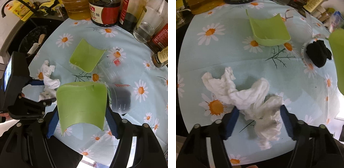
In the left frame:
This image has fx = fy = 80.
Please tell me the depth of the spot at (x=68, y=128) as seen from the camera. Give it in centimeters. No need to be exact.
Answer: 22 cm
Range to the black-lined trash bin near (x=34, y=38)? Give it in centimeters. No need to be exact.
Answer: 42 cm
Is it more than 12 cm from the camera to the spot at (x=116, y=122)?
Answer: no
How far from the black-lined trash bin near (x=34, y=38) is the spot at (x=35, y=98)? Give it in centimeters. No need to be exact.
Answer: 46 cm
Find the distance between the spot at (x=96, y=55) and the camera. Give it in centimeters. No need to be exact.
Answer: 21 cm
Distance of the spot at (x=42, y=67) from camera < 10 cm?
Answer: no
